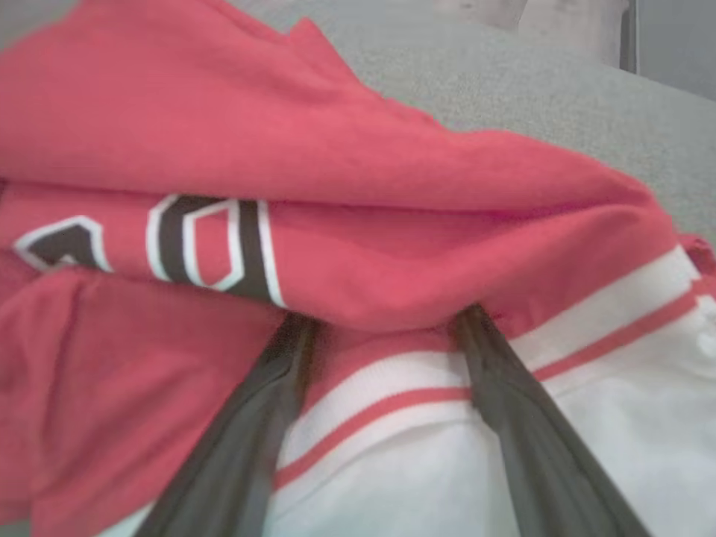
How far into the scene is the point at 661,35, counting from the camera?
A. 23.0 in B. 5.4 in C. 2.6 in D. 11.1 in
A.
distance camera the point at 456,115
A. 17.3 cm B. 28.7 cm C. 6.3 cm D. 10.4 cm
A.
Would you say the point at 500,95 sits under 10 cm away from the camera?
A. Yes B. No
B.
